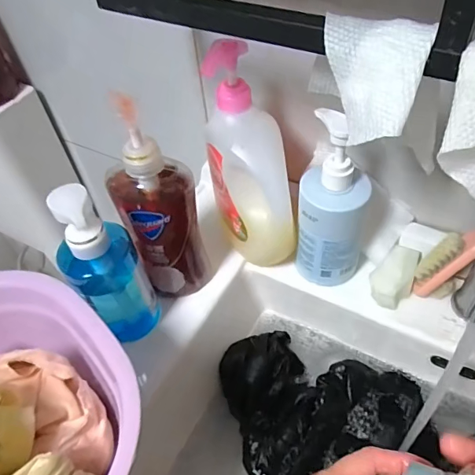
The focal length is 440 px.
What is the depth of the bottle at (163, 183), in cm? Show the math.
Endpoints: (112, 93), (203, 285)
True size ≈ 21.6 cm
Size in the image = sqrt((203 - 112)^2 + (285 - 93)^2) = 212 px
Distance from the camera = focal length * true size / size in the image = 440 * 21.6 / 212 = 44.8 cm
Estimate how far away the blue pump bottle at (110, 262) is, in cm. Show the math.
Endpoints: (45, 198), (158, 322)
True size ≈ 16.4 cm
Size in the image = sqrt((158 - 45)^2 + (322 - 198)^2) = 168 px
Distance from the camera = focal length * true size / size in the image = 440 * 16.4 / 168 = 43.0 cm
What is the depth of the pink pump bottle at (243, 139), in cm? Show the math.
Endpoints: (228, 38), (263, 266)
True size ≈ 25.1 cm
Size in the image = sqrt((263 - 228)^2 + (266 - 38)^2) = 231 px
Distance from the camera = focal length * true size / size in the image = 440 * 25.1 / 231 = 47.8 cm
